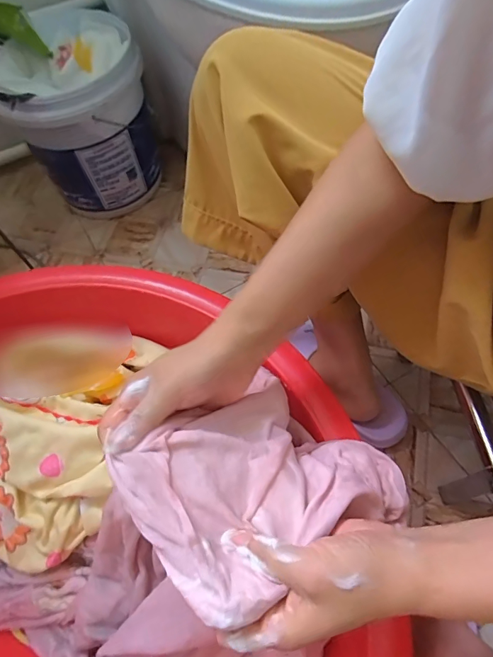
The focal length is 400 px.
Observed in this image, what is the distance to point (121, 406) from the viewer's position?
0.942ft

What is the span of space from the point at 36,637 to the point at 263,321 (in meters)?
0.491

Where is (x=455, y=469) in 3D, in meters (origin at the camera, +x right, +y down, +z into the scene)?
(0.297, 0.203, 0.565)

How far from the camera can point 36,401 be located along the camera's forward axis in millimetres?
484

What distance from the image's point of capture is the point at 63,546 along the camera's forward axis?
1.455 feet

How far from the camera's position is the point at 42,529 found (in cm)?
45.1

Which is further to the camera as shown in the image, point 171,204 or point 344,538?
point 171,204

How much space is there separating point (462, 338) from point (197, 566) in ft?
0.984

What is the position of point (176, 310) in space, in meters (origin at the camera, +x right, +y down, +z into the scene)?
(-0.085, -0.020, 0.480)

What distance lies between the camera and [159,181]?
0.873m

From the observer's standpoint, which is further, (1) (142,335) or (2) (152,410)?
(1) (142,335)

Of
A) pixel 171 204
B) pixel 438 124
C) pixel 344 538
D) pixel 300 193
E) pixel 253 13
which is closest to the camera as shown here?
pixel 344 538

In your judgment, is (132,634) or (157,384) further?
(132,634)

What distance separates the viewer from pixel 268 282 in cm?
30.3

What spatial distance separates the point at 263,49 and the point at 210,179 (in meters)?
0.127

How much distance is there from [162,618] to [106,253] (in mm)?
644

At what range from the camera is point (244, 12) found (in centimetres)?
45.0

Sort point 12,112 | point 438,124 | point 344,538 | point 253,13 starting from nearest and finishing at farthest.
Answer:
point 344,538, point 438,124, point 253,13, point 12,112

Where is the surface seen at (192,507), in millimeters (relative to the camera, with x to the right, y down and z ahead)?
(-37, 120, 258)

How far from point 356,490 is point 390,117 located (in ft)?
0.847

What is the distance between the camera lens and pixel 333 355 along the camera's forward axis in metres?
0.506

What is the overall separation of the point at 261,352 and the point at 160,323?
23.4 centimetres

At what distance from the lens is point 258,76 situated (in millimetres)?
355
